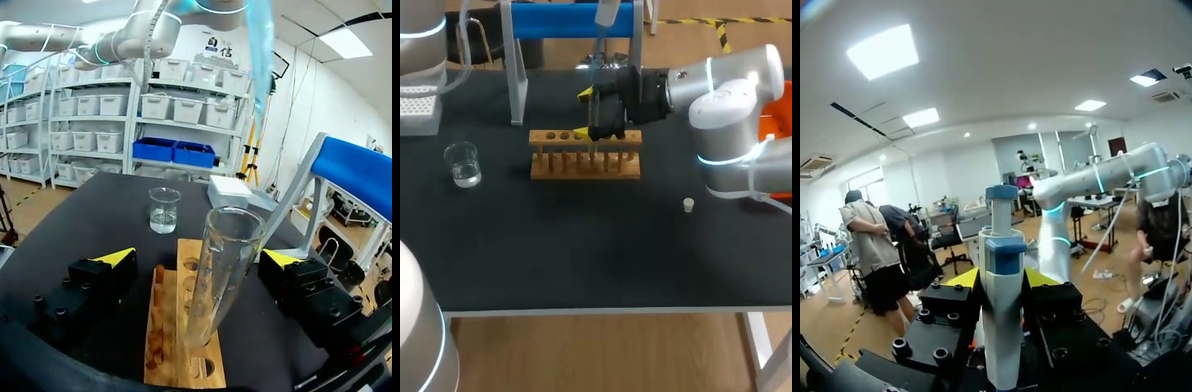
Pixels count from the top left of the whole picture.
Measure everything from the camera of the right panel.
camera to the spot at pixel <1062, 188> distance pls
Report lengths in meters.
0.552 m.
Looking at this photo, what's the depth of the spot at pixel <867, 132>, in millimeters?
2310 mm.
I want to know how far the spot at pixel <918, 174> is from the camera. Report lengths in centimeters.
488.1 cm.
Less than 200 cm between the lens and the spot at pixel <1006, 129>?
No.
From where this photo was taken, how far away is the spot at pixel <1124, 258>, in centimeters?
168.9 cm.
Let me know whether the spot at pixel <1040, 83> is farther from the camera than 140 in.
No.
